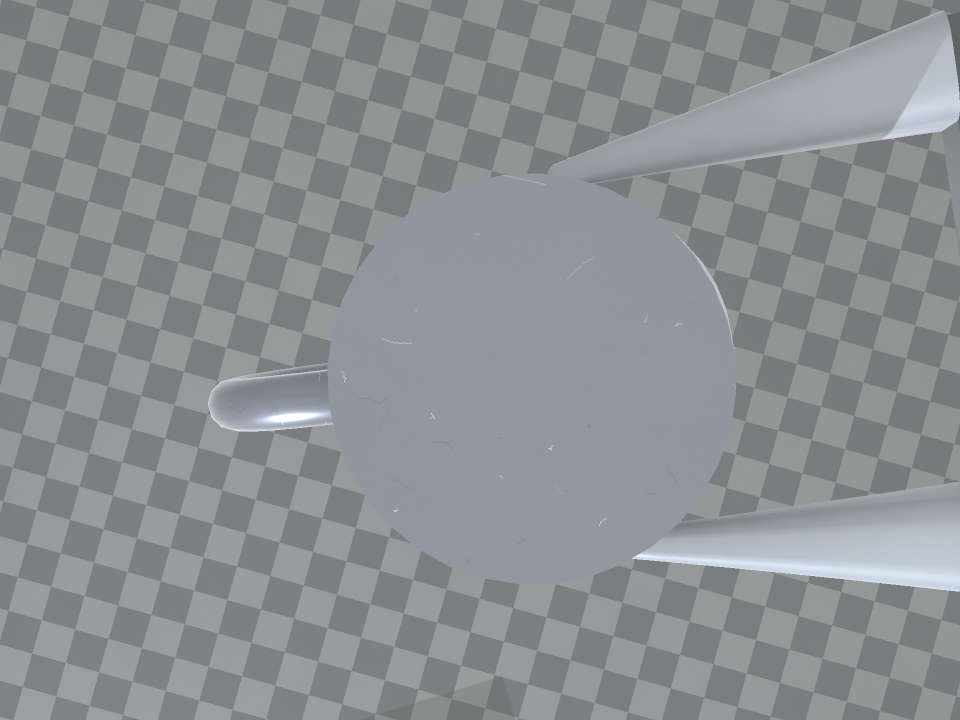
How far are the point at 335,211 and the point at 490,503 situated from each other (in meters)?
0.268

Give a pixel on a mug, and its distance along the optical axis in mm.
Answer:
(519,379), 253 mm

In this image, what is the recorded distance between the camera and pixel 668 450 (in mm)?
250

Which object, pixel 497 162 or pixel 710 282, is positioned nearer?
pixel 710 282

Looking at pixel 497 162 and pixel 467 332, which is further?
pixel 497 162

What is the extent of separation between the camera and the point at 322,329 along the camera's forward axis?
508mm

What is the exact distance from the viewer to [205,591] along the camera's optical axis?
1.665ft

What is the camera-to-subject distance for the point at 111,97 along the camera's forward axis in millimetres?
509

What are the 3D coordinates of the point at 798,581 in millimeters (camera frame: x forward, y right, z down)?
(508, 104, 72)

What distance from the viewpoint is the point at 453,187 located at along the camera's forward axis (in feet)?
1.669

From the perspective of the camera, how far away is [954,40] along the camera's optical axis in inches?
10.89

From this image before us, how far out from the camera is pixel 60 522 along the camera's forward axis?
508 millimetres

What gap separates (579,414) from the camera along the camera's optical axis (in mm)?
252

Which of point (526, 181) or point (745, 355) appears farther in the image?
point (745, 355)

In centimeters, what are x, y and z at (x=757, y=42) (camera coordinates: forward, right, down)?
(50.9, 9.1, -10.4)

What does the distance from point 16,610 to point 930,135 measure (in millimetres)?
336

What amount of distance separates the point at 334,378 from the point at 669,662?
0.920 ft

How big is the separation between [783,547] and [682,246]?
2.82 inches
